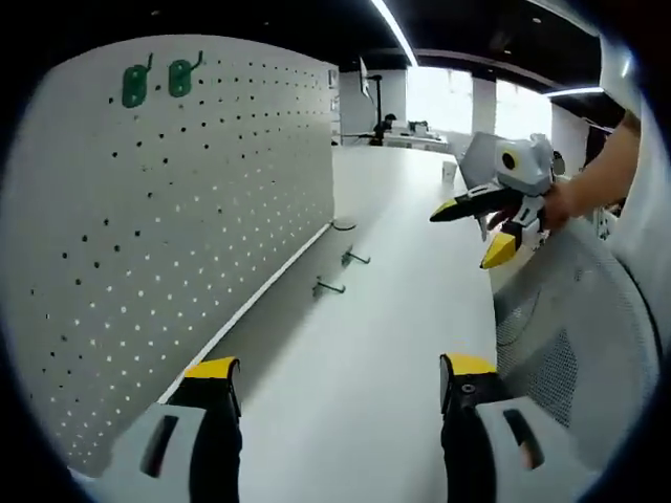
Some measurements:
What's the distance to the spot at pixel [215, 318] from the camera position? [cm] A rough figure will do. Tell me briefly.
The spot at pixel [215, 318] sits 25 centimeters from the camera.

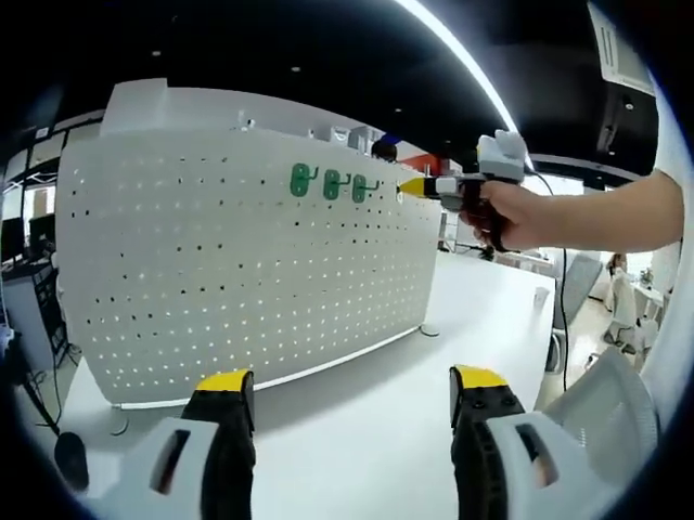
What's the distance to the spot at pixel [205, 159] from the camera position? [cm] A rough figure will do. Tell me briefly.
The spot at pixel [205, 159] sits 20 centimeters from the camera.

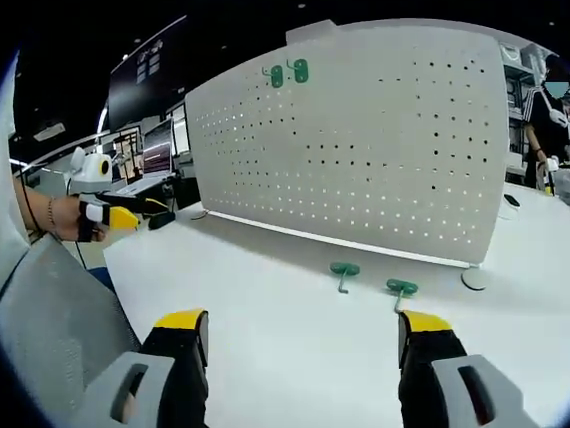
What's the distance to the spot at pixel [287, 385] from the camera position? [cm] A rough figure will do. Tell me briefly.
The spot at pixel [287, 385] sits 16 centimeters from the camera.

